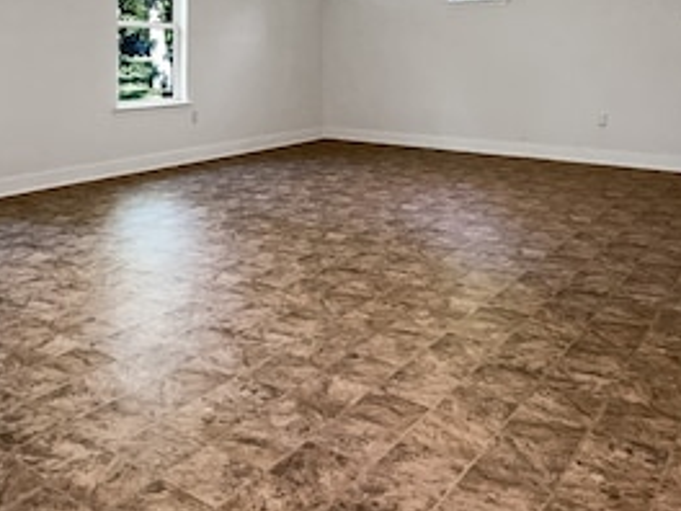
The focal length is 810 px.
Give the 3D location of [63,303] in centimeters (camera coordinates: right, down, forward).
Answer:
(-125, 21, 352)

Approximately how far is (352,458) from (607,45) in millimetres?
6393

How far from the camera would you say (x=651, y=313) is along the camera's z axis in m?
3.69

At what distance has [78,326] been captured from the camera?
3.24m

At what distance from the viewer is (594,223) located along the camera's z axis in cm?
542

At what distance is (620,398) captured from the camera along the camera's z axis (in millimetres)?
2827

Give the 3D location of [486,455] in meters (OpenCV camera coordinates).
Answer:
(0.38, 0.53, 2.41)

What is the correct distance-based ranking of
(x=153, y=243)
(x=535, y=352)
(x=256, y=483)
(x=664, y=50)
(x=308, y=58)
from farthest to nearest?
(x=308, y=58) > (x=664, y=50) > (x=153, y=243) > (x=535, y=352) > (x=256, y=483)

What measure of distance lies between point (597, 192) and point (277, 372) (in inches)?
171

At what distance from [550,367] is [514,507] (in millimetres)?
971

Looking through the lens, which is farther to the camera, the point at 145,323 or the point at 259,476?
the point at 145,323

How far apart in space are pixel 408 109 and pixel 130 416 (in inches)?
272

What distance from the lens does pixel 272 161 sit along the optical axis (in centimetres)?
784

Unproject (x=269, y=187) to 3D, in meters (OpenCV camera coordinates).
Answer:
(-0.59, -0.57, 6.48)

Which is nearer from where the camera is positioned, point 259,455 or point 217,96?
point 259,455

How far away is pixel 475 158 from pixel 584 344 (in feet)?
16.8

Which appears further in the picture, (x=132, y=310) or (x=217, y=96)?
(x=217, y=96)

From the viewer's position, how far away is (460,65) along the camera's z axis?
334 inches

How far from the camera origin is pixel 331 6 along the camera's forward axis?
9129 millimetres

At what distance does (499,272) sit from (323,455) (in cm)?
213

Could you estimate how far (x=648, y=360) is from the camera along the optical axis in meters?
3.17

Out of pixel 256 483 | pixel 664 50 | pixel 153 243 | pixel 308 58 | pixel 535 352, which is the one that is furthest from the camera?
pixel 308 58

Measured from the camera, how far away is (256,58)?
8.35 m
